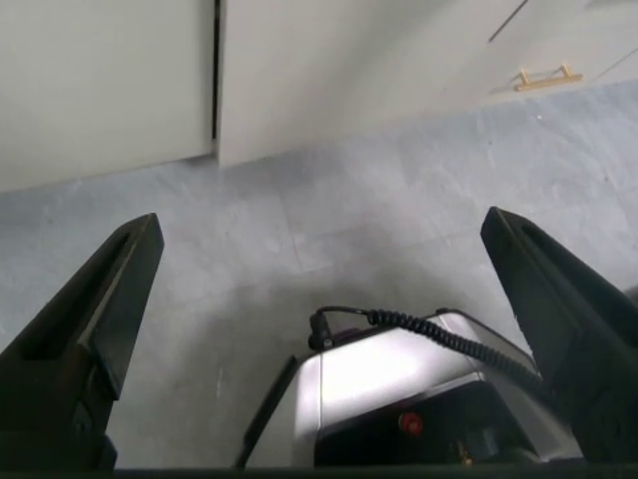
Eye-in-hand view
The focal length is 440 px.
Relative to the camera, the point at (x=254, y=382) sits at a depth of 28.7 inches.
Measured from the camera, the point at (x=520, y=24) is 24.2 inches away.
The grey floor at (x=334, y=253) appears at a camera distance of 32.5 inches.
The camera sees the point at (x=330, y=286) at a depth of 31.8 inches.
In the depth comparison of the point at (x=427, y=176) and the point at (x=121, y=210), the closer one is the point at (x=121, y=210).
